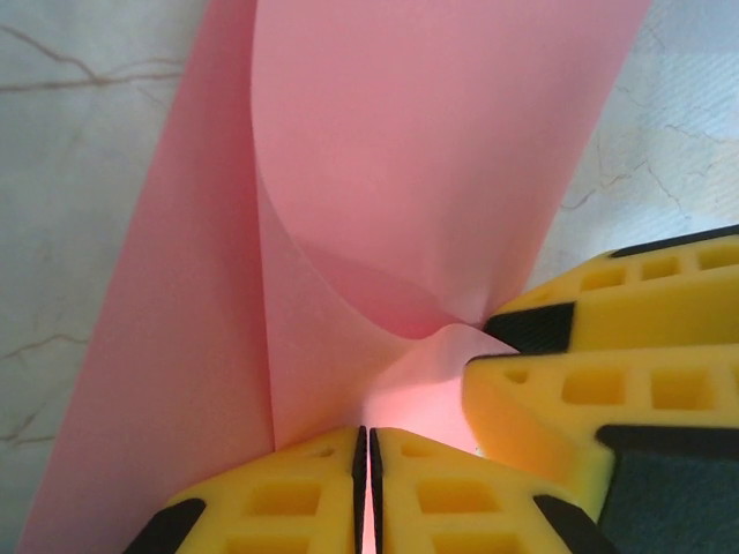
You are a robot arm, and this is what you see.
Where along the depth axis is point (x=169, y=427), counting from the camera, in centimetres? Answer in JSON.

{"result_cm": 6.2}

Estimate how far from the lens the sheet at (x=439, y=150) is. Answer in centimetres. Answer in JSON.

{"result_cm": 8.3}

Find the depth of point (x=232, y=487). Answer in centimetres. Answer in JSON.

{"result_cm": 6.6}

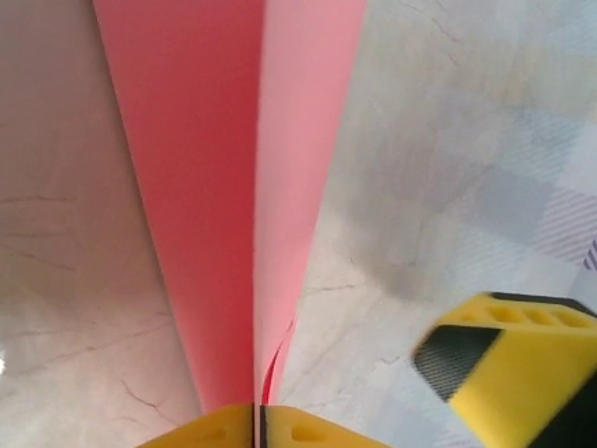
Where along the depth axis is point (x=211, y=259), counting from the camera, in centimetres? Answer in JSON.

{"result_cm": 11.2}

Estimate how far from the lens the paper at (x=236, y=107) is. Answer in centimetres. Answer in JSON.

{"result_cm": 10.5}

Find the depth of point (x=181, y=307). Answer in centimetres. Answer in JSON.

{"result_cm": 11.6}

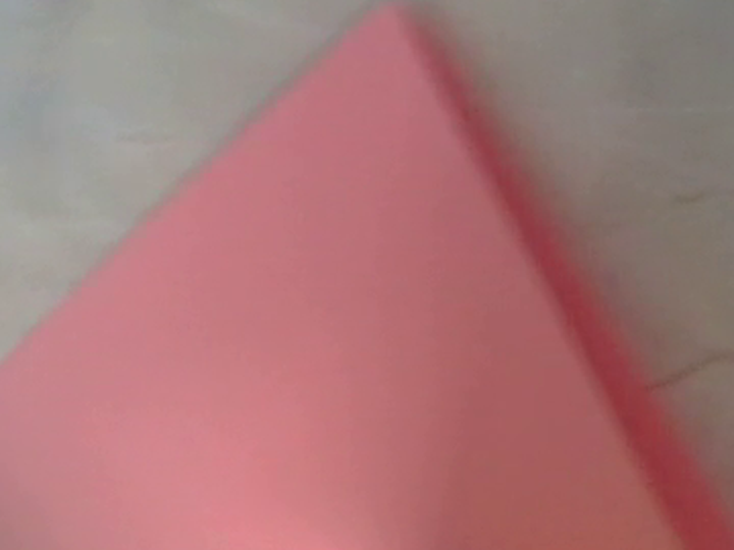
Where along the depth axis is point (x=284, y=504), counting from the camera, in centimetres? Answer in JSON.

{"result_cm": 11.9}

Estimate how far from the lens point (x=645, y=216) is. Answer in centimetres. Answer in JSON.

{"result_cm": 8.3}

Find the depth of point (x=84, y=170). Answer in centimetres. Answer in JSON.

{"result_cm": 11.7}

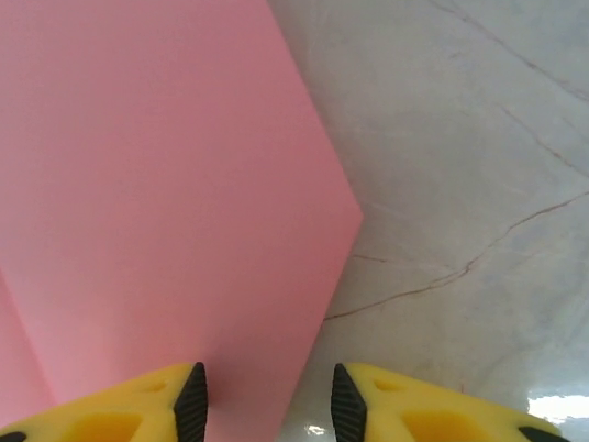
Where along the depth axis is point (x=377, y=354), counting from the camera, in centimetres? Answer in JSON.

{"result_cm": 9.1}

Estimate how far from the lens the sheet at (x=140, y=155) is. Answer in centimetres. Answer in JSON.

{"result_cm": 9.2}

Find the depth of point (x=541, y=423). Answer in centimetres. Answer in JSON.

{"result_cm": 6.7}

